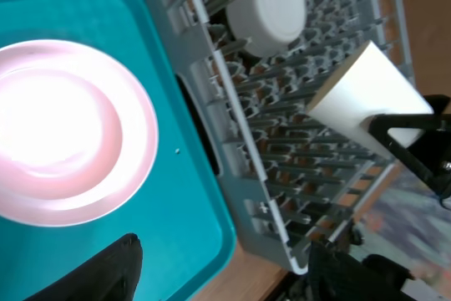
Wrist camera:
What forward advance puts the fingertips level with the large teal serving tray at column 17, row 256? approximately 4.9 inches
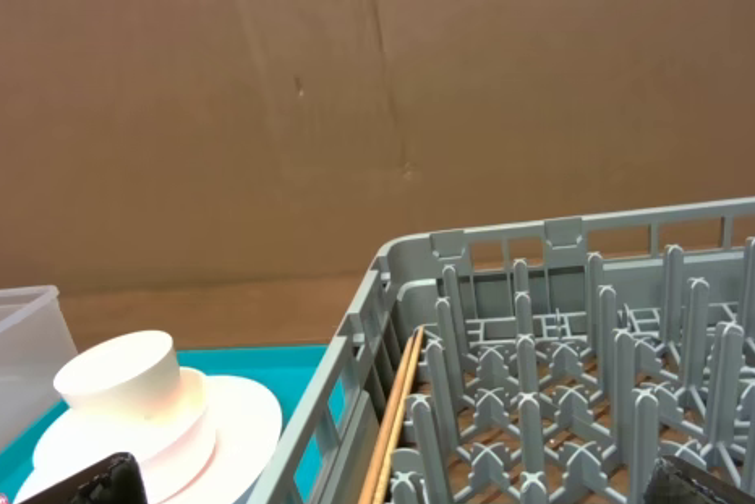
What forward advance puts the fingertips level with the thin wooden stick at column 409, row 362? approximately 11.4 inches
